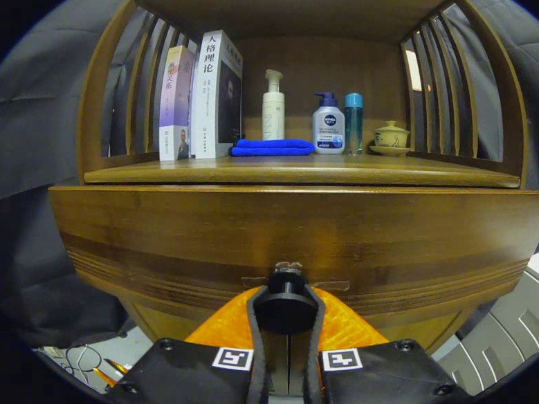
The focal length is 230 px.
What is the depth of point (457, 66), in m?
0.24
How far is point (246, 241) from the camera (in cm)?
14.8
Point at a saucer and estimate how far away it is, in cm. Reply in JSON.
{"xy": [390, 151], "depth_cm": 41.9}
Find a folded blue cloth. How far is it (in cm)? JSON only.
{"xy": [272, 144], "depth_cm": 36.1}
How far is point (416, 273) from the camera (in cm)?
15.3
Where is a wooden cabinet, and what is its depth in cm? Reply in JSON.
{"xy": [300, 232], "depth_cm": 14.4}
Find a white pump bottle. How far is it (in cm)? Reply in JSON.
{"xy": [273, 108], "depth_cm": 39.5}
